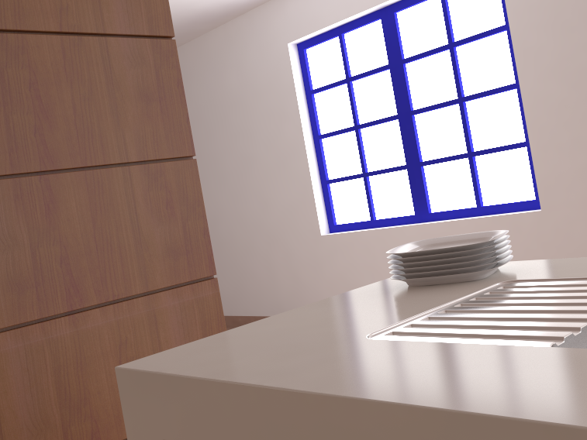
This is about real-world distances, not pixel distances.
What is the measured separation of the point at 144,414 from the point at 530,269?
0.76 m

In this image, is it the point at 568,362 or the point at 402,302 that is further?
the point at 402,302

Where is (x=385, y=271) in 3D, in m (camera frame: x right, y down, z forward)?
(0.62, 0.35, 4.68)

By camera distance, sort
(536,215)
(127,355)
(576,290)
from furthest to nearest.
1. (536,215)
2. (127,355)
3. (576,290)

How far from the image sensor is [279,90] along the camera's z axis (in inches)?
203

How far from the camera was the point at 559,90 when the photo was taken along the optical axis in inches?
143

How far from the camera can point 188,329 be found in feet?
7.14

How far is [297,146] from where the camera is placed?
511 centimetres

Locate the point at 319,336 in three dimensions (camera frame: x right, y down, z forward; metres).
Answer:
(0.04, 0.17, 1.03)

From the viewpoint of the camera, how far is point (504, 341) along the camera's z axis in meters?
0.83

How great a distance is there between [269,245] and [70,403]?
3.64m

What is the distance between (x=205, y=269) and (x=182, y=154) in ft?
1.26

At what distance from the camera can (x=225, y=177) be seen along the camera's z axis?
5.78 meters

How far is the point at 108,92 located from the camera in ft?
6.78

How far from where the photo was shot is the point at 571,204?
12.1 ft

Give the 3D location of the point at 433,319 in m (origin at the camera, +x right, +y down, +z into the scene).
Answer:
(0.21, 0.15, 1.05)

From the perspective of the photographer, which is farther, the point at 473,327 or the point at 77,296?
the point at 77,296

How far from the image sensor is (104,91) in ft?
6.75

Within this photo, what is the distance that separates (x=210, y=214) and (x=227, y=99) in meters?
1.04

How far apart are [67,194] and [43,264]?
0.21m

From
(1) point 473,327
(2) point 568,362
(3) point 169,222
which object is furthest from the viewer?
(3) point 169,222

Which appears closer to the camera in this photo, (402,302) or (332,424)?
(332,424)

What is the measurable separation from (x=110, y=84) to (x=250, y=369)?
1.42 meters
